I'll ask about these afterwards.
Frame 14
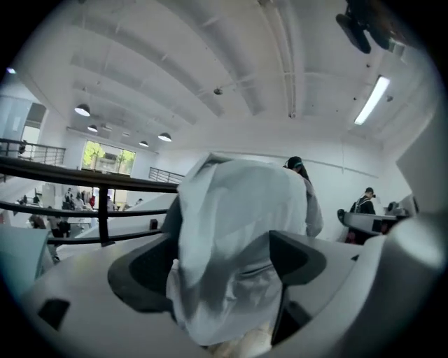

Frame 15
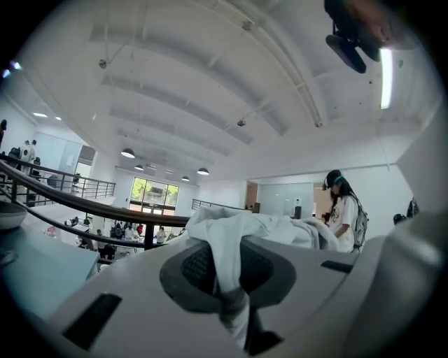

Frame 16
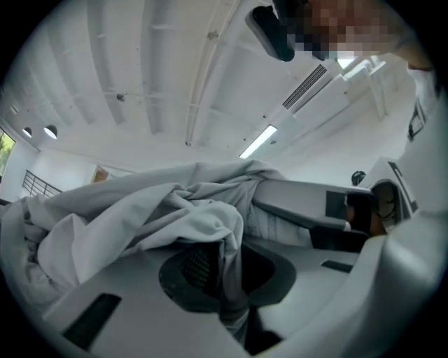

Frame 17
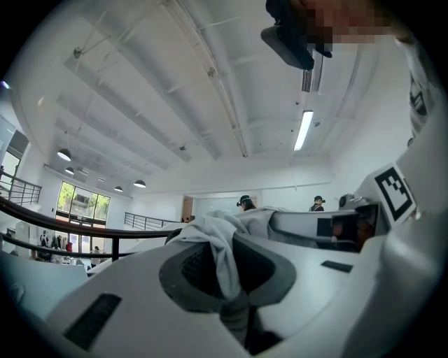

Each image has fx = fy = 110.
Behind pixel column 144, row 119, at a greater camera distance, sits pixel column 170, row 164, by 2.44 metres.
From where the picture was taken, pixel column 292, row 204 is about 2.79 metres away.
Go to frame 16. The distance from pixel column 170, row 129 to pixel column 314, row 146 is 3.92 metres.
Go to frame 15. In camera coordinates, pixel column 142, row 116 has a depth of 2.92 metres.
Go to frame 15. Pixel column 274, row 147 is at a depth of 3.19 metres.
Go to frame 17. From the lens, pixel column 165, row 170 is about 5.01 metres away.
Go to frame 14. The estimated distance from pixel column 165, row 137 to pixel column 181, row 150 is 1.54 metres.
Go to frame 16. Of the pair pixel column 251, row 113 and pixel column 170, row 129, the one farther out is pixel column 170, row 129.
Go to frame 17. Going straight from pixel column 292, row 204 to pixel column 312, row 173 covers 1.21 metres.
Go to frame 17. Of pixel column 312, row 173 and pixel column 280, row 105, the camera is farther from pixel column 312, row 173.
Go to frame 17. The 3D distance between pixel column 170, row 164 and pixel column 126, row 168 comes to 2.44 metres.
